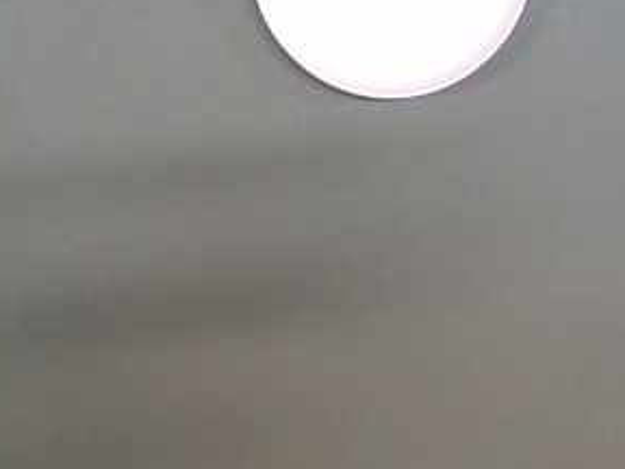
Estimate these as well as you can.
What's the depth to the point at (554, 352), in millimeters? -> 657
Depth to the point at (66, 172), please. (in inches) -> 25.6
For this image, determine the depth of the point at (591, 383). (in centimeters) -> 66.1
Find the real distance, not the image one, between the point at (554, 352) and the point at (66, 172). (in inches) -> 15.9
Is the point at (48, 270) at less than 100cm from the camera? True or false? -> True
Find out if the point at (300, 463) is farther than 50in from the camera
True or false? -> False
